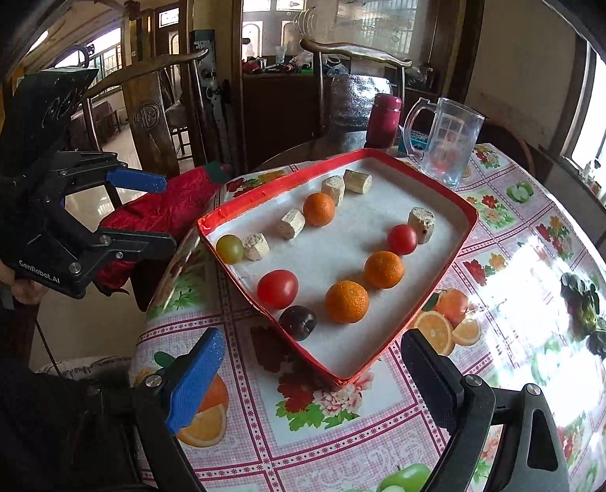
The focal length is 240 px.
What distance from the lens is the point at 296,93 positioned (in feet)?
3.31

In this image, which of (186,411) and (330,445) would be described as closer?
(186,411)

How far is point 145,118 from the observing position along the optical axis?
55.4 cm

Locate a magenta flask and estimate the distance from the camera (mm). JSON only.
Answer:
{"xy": [384, 119], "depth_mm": 480}

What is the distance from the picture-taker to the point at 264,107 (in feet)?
3.49

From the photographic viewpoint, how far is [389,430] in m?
0.13

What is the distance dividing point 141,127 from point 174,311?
0.68m

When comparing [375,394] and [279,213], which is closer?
[375,394]

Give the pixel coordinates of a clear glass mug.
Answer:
(447,139)

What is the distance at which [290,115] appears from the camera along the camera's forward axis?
1.09 metres

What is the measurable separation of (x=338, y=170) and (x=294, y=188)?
83 mm

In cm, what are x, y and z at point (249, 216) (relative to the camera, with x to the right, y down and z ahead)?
(-6.1, -3.4, 27.2)

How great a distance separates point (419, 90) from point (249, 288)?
1.58m

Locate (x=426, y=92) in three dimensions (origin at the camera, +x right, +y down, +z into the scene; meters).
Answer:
(0.760, -0.992, 1.162)

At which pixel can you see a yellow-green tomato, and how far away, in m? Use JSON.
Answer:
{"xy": [230, 249], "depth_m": 0.207}

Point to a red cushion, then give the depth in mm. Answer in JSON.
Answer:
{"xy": [164, 217], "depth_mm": 560}

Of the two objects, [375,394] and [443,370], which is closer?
[443,370]

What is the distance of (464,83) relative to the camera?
1.14 metres

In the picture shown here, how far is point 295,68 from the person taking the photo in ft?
3.32

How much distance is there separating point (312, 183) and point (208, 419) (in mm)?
293

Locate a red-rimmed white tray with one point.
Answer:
(457,243)

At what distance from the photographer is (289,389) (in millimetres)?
153

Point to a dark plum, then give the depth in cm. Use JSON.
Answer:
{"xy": [298, 322], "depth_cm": 16.6}
